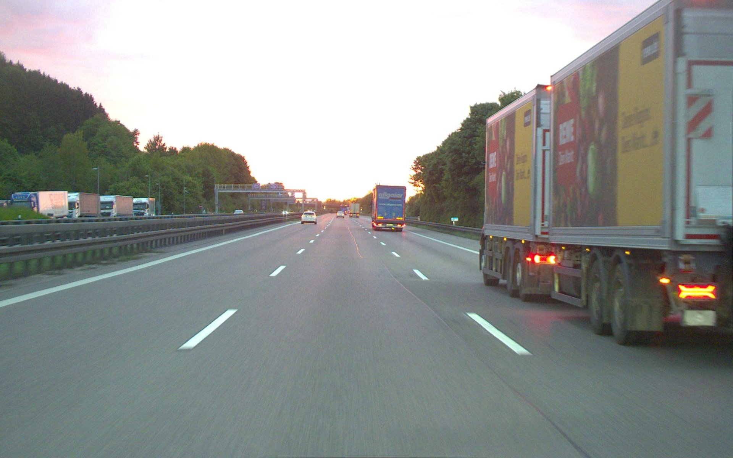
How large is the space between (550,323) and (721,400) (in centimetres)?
847

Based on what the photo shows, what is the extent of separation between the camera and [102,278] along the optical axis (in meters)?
30.1

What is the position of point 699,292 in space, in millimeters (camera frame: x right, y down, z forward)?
(3345, 674, 13059)

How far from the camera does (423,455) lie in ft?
28.4

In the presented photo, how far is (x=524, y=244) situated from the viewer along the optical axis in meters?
25.1

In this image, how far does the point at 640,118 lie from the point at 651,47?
3.07ft

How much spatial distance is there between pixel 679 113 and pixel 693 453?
4.91 meters

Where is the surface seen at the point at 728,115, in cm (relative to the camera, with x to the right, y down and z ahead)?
(322, -96, 1157)

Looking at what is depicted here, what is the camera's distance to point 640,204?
48.3ft

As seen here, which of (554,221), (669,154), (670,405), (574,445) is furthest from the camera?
(554,221)

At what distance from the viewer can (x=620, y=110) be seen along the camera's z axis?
15.9 metres

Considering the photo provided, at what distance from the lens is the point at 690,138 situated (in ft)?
41.5

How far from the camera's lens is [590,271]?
18515 mm

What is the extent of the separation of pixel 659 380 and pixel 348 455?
530 cm

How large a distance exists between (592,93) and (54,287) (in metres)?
12.8

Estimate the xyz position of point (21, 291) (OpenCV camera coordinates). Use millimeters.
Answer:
(-6561, 1285, 25096)

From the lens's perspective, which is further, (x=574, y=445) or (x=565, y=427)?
(x=565, y=427)

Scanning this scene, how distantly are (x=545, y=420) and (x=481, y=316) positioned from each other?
10.8 m

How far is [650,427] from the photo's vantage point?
387 inches

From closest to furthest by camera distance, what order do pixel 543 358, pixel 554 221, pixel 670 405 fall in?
1. pixel 670 405
2. pixel 543 358
3. pixel 554 221

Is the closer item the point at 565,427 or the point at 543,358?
the point at 565,427

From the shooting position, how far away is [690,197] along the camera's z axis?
12628mm

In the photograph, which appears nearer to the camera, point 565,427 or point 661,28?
point 565,427
